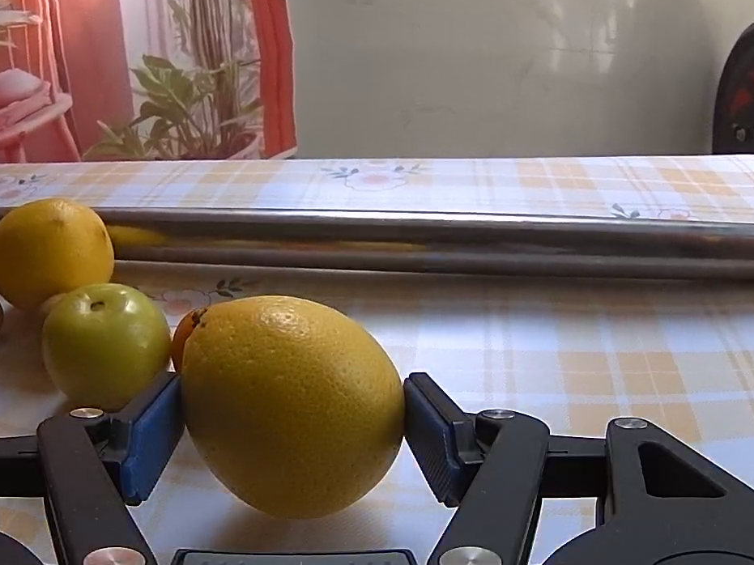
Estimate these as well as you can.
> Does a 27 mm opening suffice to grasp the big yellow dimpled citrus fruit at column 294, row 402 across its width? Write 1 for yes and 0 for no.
0
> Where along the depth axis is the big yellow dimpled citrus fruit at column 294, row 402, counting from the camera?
11.4 cm
